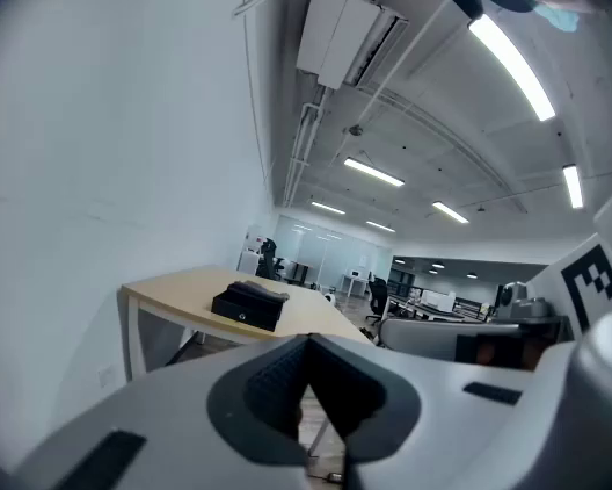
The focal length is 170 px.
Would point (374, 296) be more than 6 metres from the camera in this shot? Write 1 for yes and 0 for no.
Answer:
0
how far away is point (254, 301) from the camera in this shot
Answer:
0.69 metres
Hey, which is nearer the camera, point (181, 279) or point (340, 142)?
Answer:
point (181, 279)
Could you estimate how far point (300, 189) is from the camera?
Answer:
5.04 metres
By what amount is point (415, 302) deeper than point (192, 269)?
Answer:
1.47 metres
